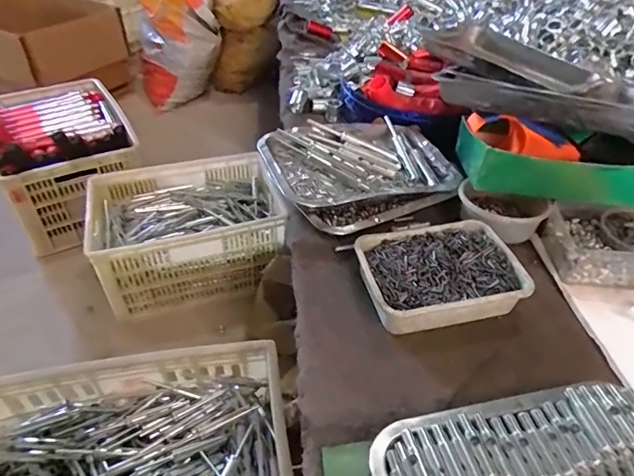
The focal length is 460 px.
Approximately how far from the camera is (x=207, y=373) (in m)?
0.80

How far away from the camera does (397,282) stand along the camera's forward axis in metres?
0.51

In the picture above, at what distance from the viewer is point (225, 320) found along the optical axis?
1230mm

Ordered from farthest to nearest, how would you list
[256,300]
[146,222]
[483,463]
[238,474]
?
[256,300] → [146,222] → [238,474] → [483,463]

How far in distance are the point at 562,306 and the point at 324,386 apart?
290 millimetres

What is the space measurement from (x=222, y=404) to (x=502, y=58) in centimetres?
75.8

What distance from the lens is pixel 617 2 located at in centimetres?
86.1

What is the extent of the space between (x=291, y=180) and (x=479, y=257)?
26.0 centimetres

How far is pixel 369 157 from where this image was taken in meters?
0.66

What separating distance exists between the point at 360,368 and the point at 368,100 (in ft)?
1.53

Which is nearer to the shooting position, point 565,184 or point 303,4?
point 565,184

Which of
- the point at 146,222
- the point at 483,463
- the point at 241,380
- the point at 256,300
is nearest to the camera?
the point at 483,463

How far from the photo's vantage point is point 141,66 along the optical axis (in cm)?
204.4

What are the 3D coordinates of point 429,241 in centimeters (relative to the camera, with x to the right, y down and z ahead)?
(13.3, 0.4, 54.7)

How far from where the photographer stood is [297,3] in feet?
4.09

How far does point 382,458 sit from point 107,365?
0.54 metres

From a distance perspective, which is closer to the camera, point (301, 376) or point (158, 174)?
point (301, 376)

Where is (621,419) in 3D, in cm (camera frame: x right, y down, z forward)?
(24.4, 14.6, 37.0)

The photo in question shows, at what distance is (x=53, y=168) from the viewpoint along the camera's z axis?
1086mm

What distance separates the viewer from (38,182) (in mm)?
1133

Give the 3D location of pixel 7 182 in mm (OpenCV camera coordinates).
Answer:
(-757, -136, 1128)

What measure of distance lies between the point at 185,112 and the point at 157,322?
110.7 cm

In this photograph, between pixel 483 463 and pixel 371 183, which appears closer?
pixel 483 463
